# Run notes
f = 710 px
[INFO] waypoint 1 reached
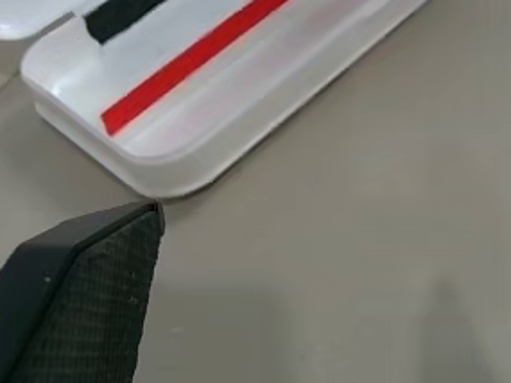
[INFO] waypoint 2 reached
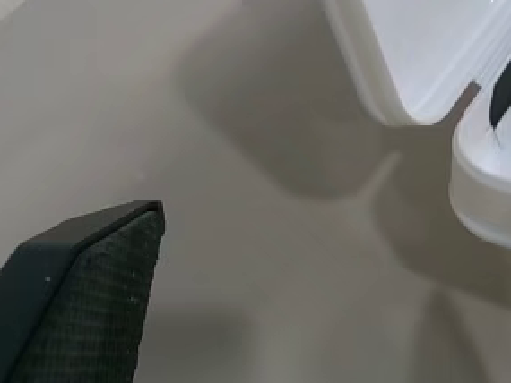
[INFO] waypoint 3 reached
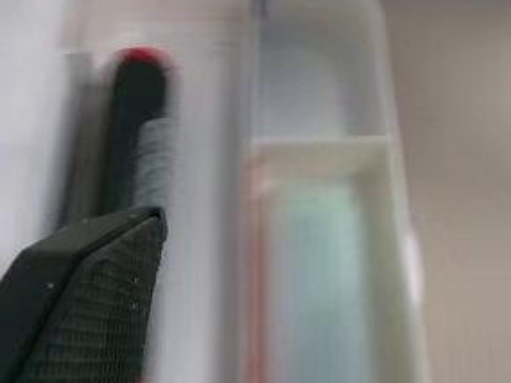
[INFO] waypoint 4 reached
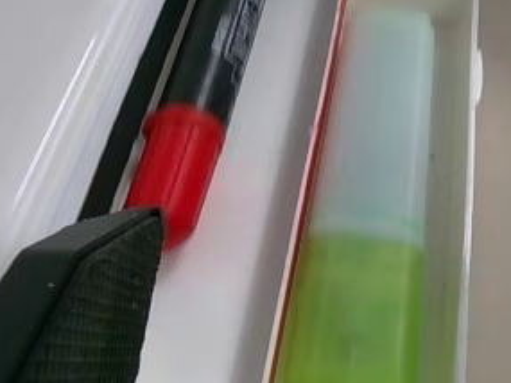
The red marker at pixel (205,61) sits 176 millimetres from the camera.
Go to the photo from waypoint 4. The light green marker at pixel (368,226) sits 156 millimetres from the camera.
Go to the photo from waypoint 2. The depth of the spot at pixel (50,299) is 71 millimetres.
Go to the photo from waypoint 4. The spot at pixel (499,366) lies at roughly 152 millimetres from the camera.
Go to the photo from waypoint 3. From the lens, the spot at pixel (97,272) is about 80 millimetres away.
